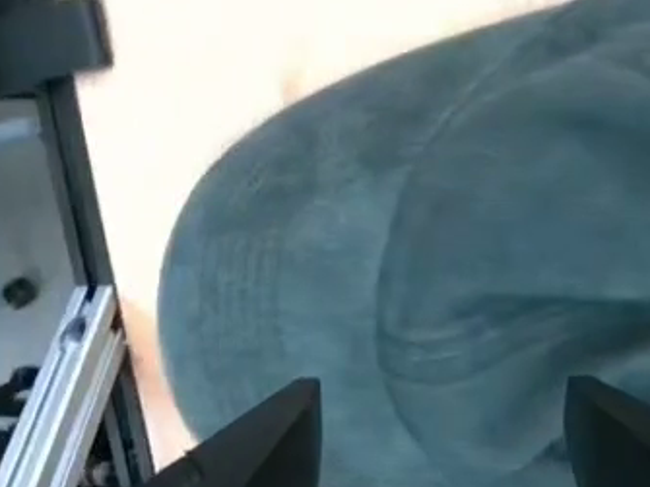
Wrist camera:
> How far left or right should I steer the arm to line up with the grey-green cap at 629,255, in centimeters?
4.8 cm right
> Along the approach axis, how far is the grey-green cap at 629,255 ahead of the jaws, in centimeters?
About 4.4 cm
